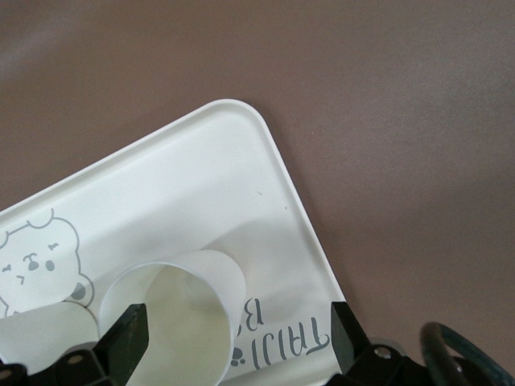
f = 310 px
[request] Determine whether the gripper is lined up with the tray located at (x=203, y=184) to a tolerance of 1 inch.
[reply] No
[request] Ignoring left-right and up-down, how far ahead of the fingers along the tool axis is the white IKEA cup located at (x=191, y=293) (inches)? Number only.
[reply] 2.7
[request] Left or right: which way must the jaws travel to line up with the white IKEA cup located at (x=191, y=293)?
[reply] left
